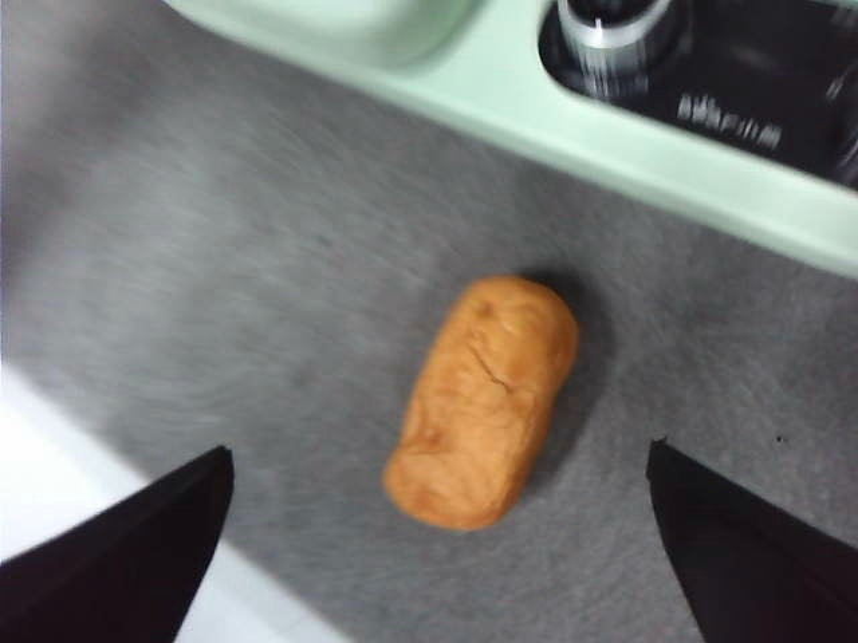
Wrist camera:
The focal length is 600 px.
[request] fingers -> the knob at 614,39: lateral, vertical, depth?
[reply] Right by 4.9 centimetres, then up by 8.4 centimetres, then forward by 8.6 centimetres
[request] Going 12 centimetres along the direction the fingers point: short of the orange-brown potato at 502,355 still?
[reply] No
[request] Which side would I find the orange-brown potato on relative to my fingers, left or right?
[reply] Right
